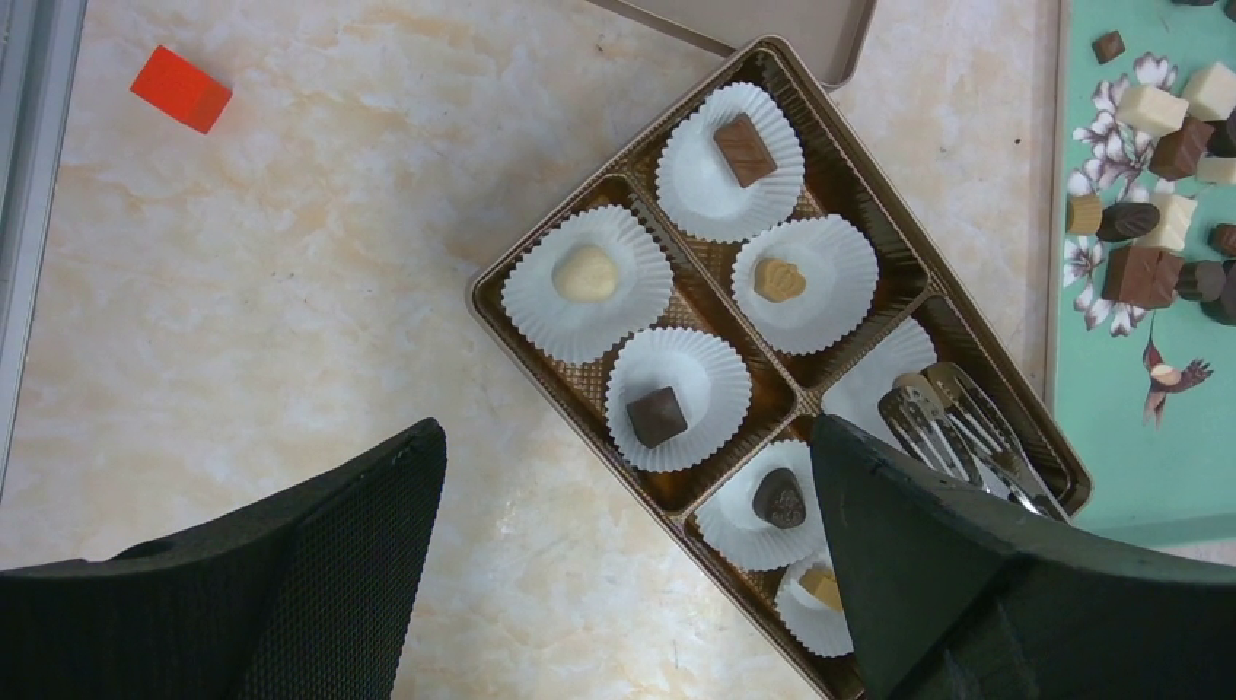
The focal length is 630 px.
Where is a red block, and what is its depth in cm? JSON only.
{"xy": [174, 83], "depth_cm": 28.3}
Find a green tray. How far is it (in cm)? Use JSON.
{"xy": [1160, 465], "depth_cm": 43.3}
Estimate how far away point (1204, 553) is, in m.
0.45
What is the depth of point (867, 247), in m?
0.35
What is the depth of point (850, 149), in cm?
31.7
